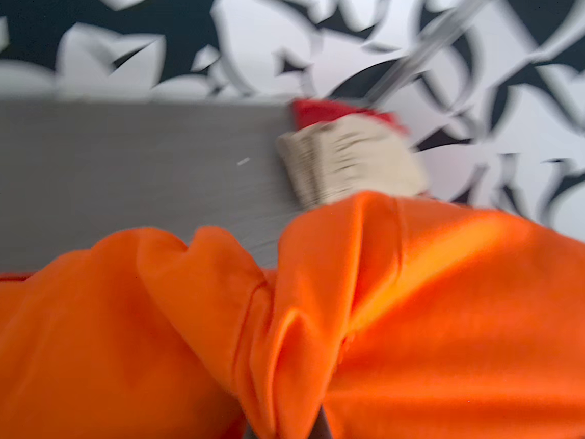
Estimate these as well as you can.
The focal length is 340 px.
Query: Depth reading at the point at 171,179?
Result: 464 mm
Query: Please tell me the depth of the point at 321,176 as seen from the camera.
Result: 517 mm
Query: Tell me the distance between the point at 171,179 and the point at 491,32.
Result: 653 mm
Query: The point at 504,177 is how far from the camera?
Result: 698 mm
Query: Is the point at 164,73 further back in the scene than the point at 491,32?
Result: no
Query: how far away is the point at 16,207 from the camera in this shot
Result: 352 mm
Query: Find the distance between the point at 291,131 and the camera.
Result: 642 mm
